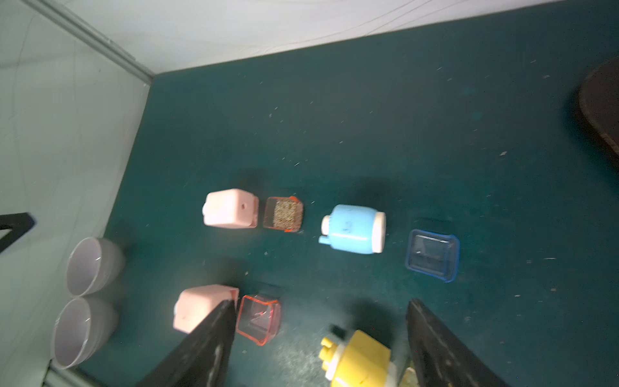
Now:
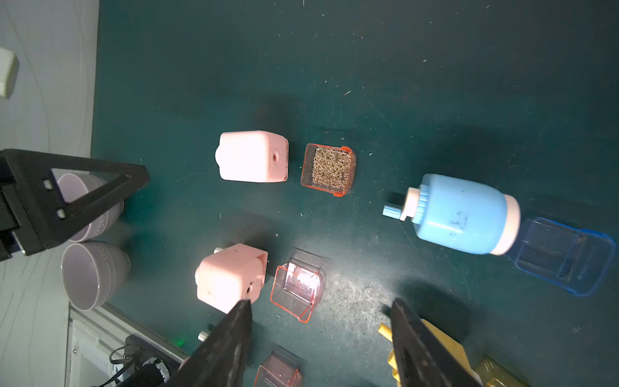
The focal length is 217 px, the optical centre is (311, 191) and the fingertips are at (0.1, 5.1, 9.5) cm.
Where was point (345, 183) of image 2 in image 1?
[295, 224]
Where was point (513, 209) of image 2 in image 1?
[379, 217]
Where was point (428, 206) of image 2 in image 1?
[331, 223]
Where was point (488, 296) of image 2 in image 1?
[402, 301]
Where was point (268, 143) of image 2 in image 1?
[238, 196]
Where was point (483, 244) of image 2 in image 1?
[364, 243]
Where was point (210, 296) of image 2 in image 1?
[184, 321]
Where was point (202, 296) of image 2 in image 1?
[177, 323]
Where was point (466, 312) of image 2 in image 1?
[389, 318]
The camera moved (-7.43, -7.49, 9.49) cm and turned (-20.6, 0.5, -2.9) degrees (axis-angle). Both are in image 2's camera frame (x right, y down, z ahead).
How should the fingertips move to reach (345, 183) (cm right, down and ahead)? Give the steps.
In image 1: (295, 224)
Lens distortion: small
Without the rotation = (295, 224) rotated by (20.6, -0.5, 2.9) degrees = (293, 144)
Parallax in x = 293 − 345 = -52 px
Pixels from centre = 293 − 311 = -18 px
Depth = (focal length × move right − pixels from centre × move ahead) / parallax = (217 × (-7.43) − (-18) × 9.49) / (-52) = (-1612.31 − (-170.82)) / (-52) = -1441.49 / (-52) = 27.7 cm
Right of the camera = (x − centre x) × depth / focal length = (345 − 311) × 27.7 / 217 = 4.3 cm
Down from the camera = (y − centre y) × depth / focal length = (183 − 191) × 27.7 / 217 = -1.0 cm
Offset = (right, down, depth) − fingertips = (4.3, -1.0, 27.7) − (0.1, 5.1, 9.5) = (4.2, -6.1, 18.2) cm
If I closed now, would that point be between the fingertips? no
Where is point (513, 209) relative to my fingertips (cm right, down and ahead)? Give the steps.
In image 1: (379, 217)
Lens distortion: small
Without the rotation = (379, 217) rotated by (20.6, -0.5, 2.9) degrees = (379, 141)
Parallax in x = 379 − 513 = -134 px
Pixels from centre = 379 − 311 = 68 px
Depth = (focal length × move right − pixels from centre × move ahead) / parallax = (217 × (-7.43) − 68 × 9.49) / (-134) = (-1612.31 − 645.32) / (-134) = -2257.63 / (-134) = 16.8 cm
Right of the camera = (x − centre x) × depth / focal length = (513 − 311) × 16.8 / 217 = 15.6 cm
Down from the camera = (y − centre y) × depth / focal length = (209 − 191) × 16.8 / 217 = 1.4 cm
Offset = (right, down, depth) − fingertips = (15.6, 1.4, 16.8) − (0.1, 5.1, 9.5) = (15.5, -3.7, 7.3) cm
If I closed now, would that point be between the fingertips? no
